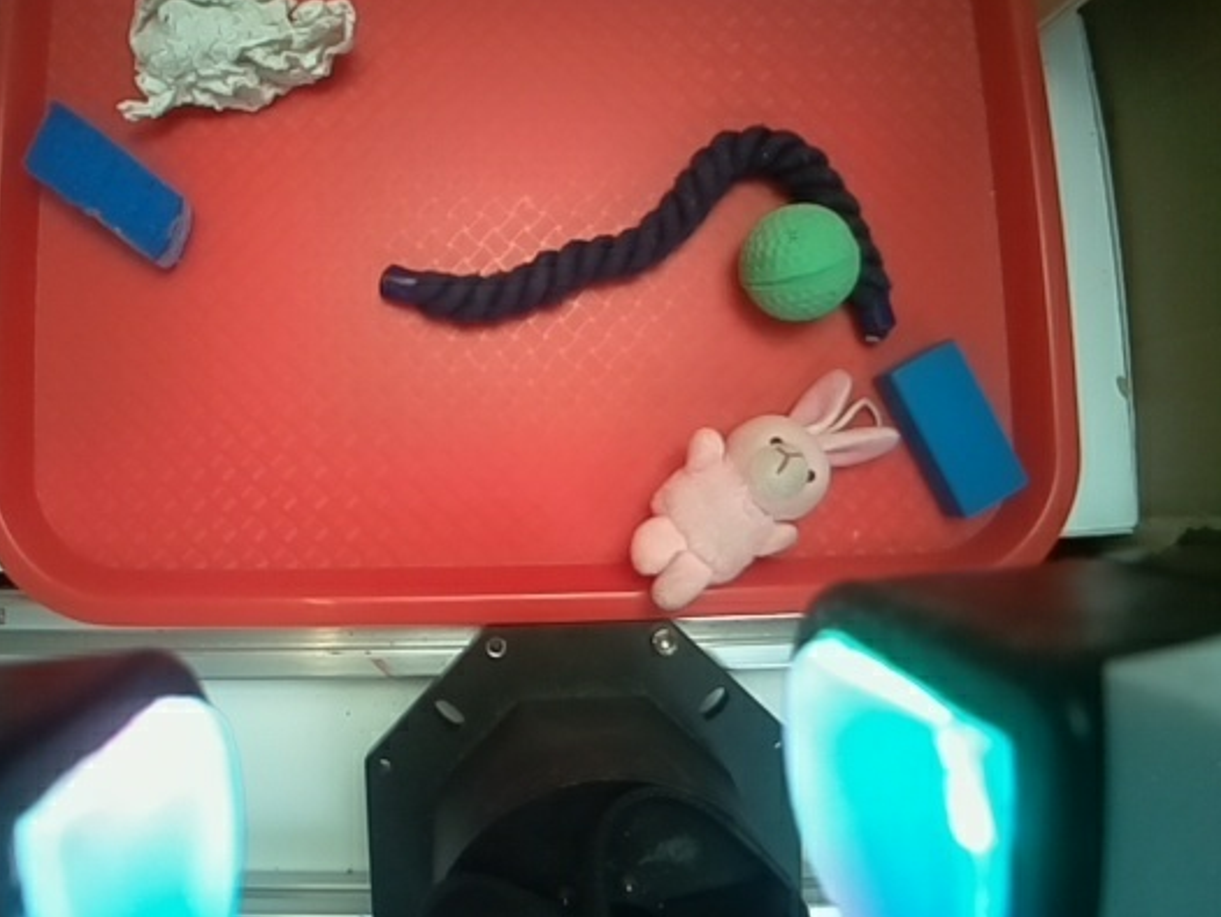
How long is the small bright-blue rectangular block at its longest point? Answer in a sentence. -> At its longest, the small bright-blue rectangular block measures roughly 6.5 centimetres.
Would you mind estimating how wide the small bright-blue rectangular block is? Answer in a sentence. -> Edge to edge, the small bright-blue rectangular block spans 3.5 centimetres.
How far from the camera would you say the pink plush bunny is? Answer in a sentence. -> Judging by eye, the pink plush bunny is 26.0 centimetres from the camera.
Compute the depth of the small bright-blue rectangular block in camera coordinates. Answer in a sentence. -> The small bright-blue rectangular block has a depth from the camera of 28.1 centimetres.
distance camera the red plastic tray
Answer in a sentence. -> The picture puts the red plastic tray at a depth of 28.7 centimetres.
